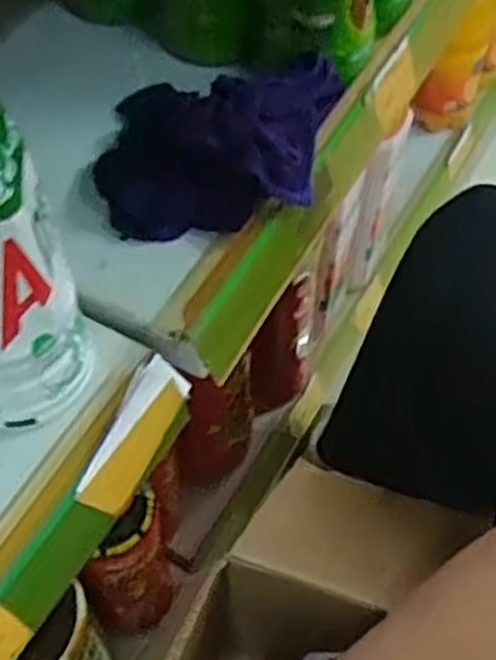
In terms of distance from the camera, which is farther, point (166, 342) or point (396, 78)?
point (396, 78)

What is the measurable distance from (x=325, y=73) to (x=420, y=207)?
25.40 inches

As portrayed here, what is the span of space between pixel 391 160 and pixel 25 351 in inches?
17.20

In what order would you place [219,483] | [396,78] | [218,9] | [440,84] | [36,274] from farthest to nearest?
[440,84] → [219,483] → [396,78] → [218,9] → [36,274]

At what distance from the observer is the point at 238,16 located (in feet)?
1.576

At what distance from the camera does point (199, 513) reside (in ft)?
2.290

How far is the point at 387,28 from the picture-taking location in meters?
0.523

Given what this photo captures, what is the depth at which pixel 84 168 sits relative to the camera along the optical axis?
0.460 meters

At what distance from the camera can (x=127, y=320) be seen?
1.312 ft

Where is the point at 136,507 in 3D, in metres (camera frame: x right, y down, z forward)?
(-0.066, 0.106, 0.480)

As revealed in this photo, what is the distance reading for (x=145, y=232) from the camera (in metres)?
0.429

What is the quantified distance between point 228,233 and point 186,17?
0.166 meters

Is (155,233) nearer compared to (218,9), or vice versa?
(155,233)

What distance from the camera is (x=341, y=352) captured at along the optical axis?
0.821 m

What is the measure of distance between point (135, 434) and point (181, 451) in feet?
0.890

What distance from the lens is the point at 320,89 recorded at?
45.1cm

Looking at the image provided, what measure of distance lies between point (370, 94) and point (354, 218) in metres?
0.196

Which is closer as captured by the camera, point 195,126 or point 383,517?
point 195,126

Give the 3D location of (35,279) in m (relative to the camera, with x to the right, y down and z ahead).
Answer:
(-0.077, -0.018, 0.295)

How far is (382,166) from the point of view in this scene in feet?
2.174

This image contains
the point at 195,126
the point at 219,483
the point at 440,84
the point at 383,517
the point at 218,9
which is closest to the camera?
the point at 195,126

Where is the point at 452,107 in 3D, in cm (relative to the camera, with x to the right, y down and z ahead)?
(23.5, -25.6, 93.8)

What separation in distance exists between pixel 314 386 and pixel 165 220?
0.392m
